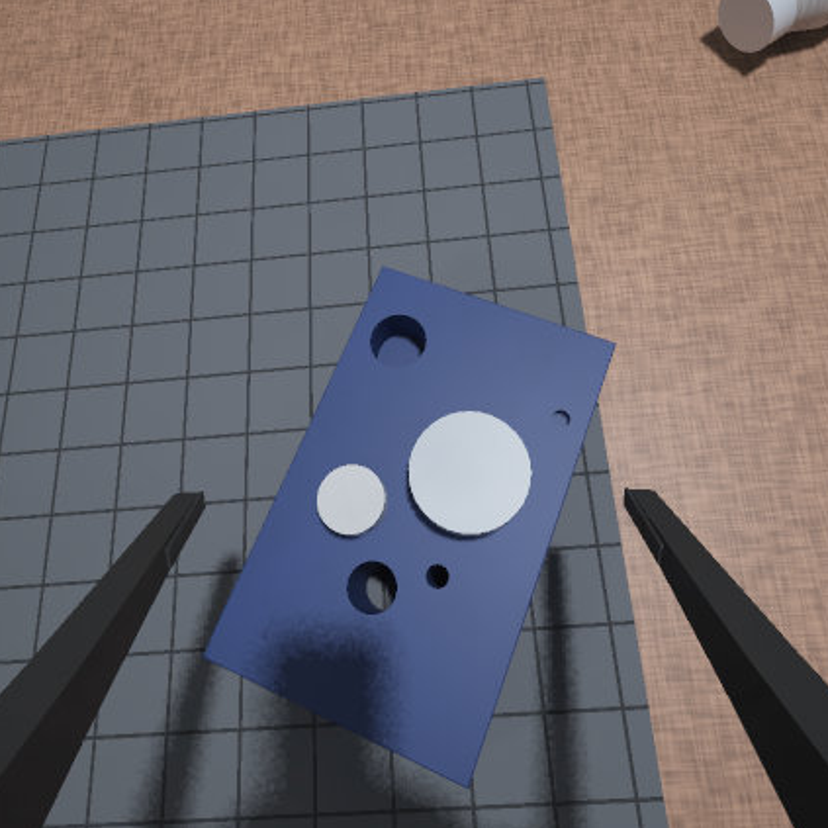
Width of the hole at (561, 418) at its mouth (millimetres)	6
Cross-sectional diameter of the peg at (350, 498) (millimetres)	22
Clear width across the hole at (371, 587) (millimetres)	16
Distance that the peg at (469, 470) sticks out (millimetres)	12
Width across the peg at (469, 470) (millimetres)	38
